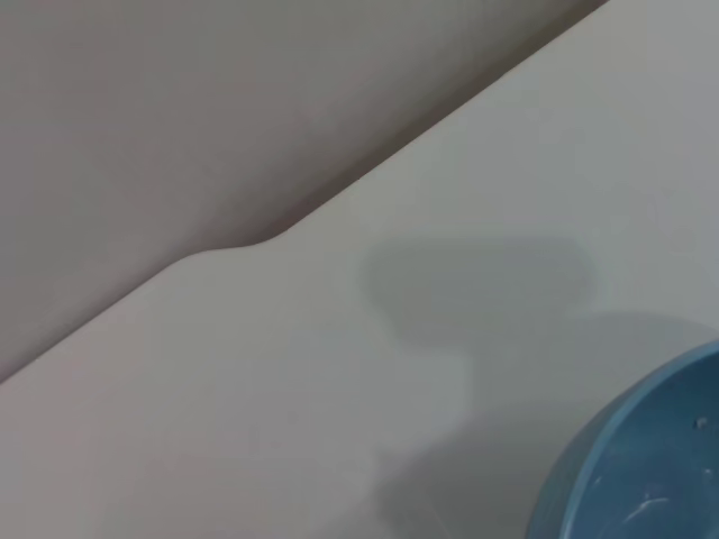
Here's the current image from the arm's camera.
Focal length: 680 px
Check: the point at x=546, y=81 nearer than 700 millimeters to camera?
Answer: Yes.
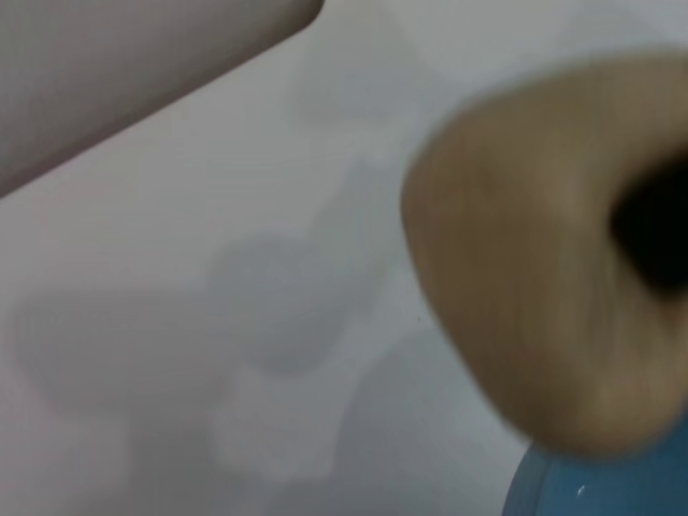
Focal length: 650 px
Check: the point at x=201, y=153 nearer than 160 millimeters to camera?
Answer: No.
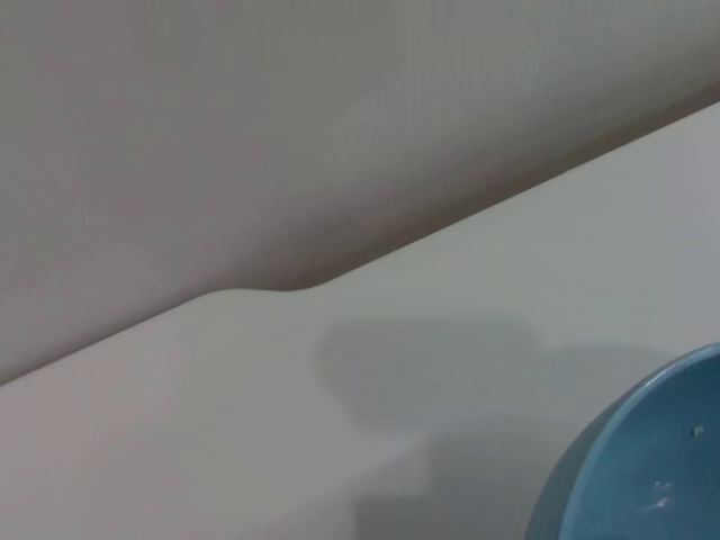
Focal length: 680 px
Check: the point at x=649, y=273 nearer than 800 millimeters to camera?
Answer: Yes.
